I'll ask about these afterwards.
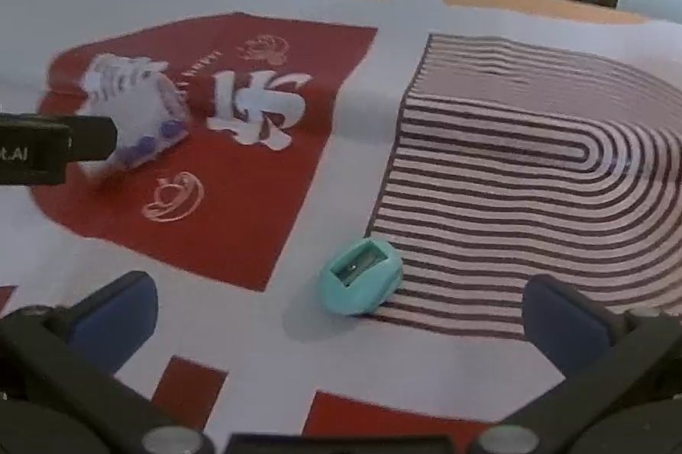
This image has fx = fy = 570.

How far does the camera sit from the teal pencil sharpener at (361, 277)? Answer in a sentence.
The distance between the camera and the teal pencil sharpener at (361, 277) comes out to 0.232m.
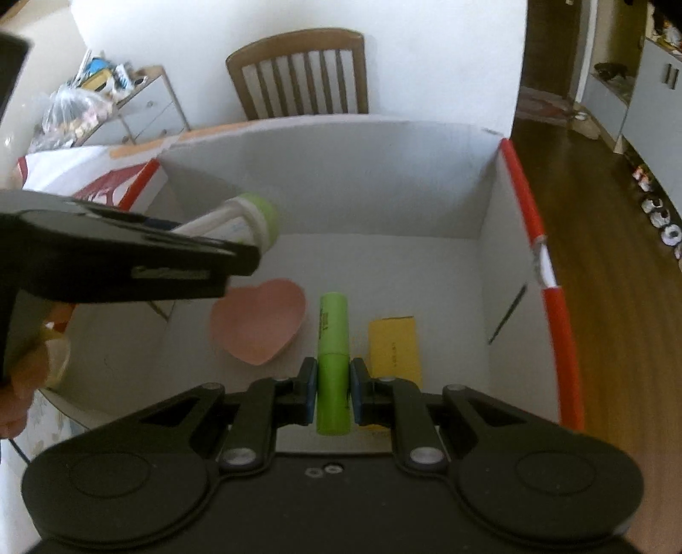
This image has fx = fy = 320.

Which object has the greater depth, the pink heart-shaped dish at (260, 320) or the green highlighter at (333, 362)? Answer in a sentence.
Of the pink heart-shaped dish at (260, 320) and the green highlighter at (333, 362), the one with the larger depth is the pink heart-shaped dish.
